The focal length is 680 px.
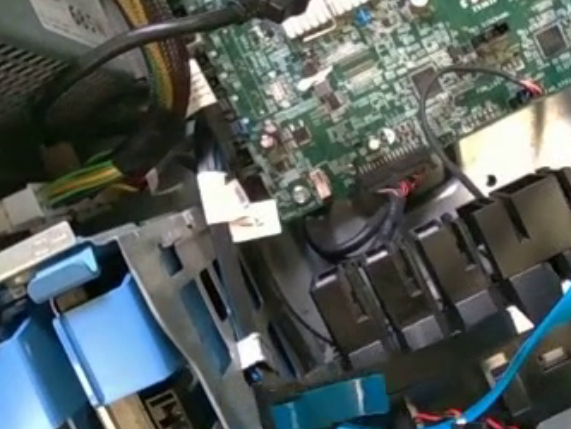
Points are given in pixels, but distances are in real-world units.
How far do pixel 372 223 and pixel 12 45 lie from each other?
165 millimetres

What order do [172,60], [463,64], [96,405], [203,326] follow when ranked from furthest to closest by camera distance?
[463,64] → [172,60] → [203,326] → [96,405]

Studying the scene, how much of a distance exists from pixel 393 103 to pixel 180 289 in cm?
14.3

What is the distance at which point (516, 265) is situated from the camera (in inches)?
8.98

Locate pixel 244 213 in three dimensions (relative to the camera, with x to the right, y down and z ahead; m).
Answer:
(-0.015, -0.001, 0.251)

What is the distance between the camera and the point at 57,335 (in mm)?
192

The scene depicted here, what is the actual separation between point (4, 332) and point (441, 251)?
13.7cm

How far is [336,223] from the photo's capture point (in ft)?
1.039

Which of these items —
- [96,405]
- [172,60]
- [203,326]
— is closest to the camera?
[96,405]

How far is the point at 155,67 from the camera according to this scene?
23.2 centimetres

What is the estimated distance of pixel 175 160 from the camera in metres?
0.282

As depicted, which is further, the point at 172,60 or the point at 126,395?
the point at 172,60

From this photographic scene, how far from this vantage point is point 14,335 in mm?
181

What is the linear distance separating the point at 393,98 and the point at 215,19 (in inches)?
4.35

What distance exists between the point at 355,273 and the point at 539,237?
6.4cm

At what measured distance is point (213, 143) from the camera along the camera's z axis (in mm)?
256

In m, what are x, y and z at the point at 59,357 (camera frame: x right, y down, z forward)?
(-0.062, 0.039, 0.190)

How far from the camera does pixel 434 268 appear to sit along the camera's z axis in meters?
0.231

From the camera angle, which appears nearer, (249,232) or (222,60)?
(249,232)

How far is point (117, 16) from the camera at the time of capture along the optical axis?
29.5cm

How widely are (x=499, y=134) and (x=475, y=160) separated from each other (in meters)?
0.017

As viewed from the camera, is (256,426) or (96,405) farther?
(256,426)

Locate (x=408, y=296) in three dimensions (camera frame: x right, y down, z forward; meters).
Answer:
(0.043, 0.028, 0.233)
